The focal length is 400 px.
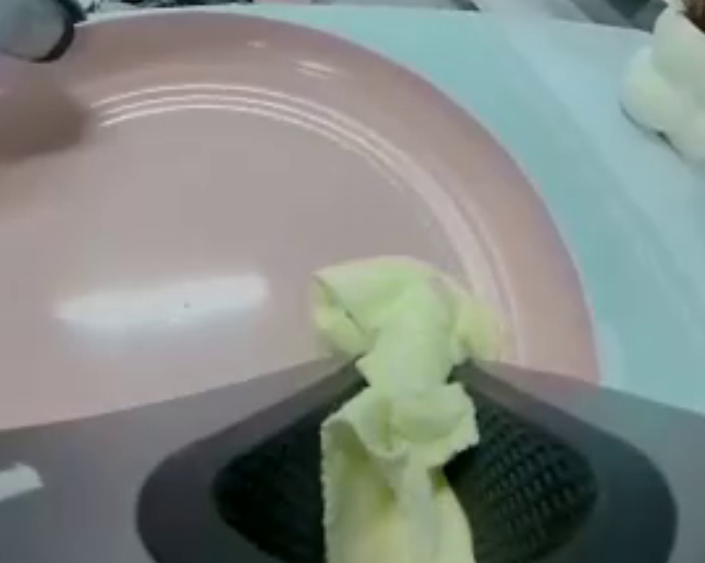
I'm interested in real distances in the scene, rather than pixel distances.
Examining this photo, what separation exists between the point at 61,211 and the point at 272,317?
3.44 inches

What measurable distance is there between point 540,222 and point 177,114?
15.0 cm

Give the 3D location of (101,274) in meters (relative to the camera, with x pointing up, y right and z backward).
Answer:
(-0.002, -0.086, -0.131)

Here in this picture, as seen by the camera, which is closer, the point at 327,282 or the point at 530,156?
the point at 327,282

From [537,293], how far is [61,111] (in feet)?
0.63

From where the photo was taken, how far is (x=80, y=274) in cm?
12.9

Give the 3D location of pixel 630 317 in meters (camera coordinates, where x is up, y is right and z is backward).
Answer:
(-0.022, 0.121, -0.156)

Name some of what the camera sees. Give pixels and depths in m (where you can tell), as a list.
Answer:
- plate (156,243): 0.138 m
- cloth (393,438)

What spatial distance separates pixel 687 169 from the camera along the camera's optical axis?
8.03 inches

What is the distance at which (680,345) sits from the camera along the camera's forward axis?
0.15m

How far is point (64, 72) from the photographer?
13.1cm

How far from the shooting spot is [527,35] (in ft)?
0.80

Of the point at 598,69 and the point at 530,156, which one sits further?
the point at 598,69

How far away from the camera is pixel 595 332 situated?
110 mm

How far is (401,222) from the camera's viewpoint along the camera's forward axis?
14.9cm

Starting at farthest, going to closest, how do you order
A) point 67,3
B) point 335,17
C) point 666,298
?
1. point 335,17
2. point 666,298
3. point 67,3

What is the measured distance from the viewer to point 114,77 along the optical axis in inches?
5.60

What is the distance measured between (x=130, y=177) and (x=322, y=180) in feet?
0.25
